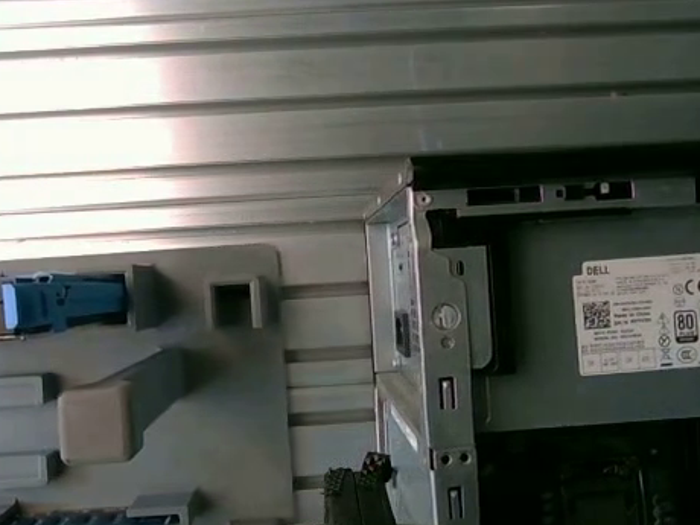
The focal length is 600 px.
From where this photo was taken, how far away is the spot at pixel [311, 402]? ~14.7in
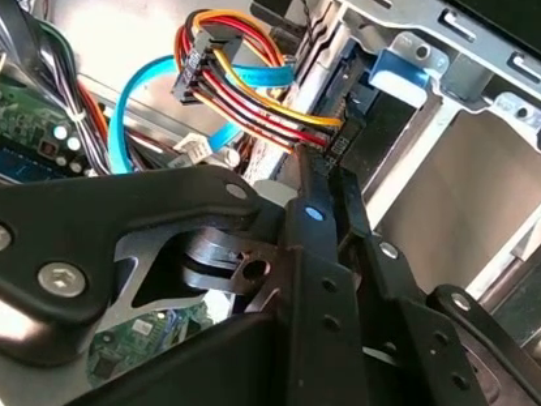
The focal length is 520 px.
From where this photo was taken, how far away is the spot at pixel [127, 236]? ~3.4in
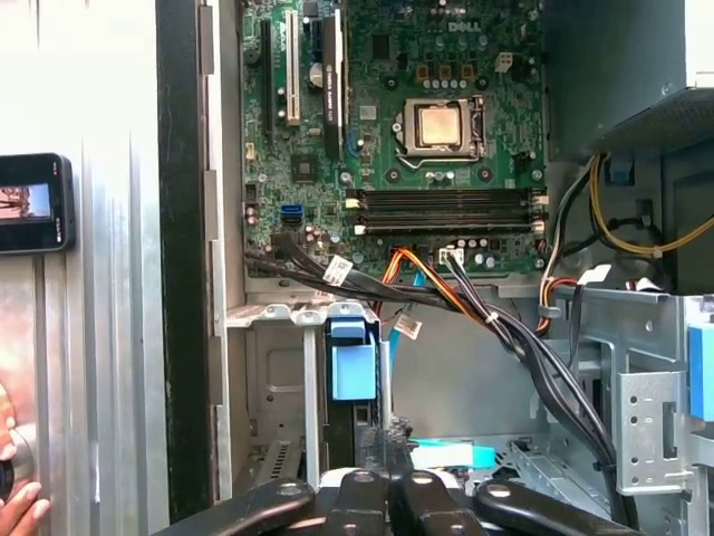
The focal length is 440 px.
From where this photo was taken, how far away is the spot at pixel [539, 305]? ~13.6in
